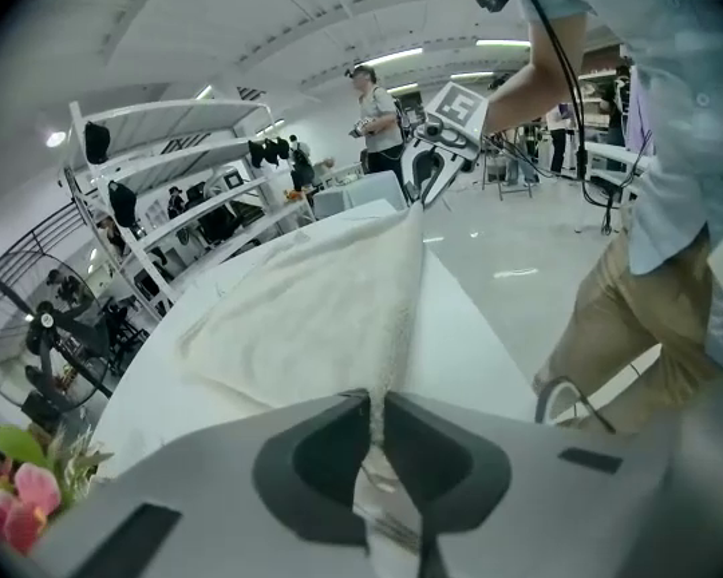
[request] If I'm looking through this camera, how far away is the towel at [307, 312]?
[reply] Approx. 0.220 m
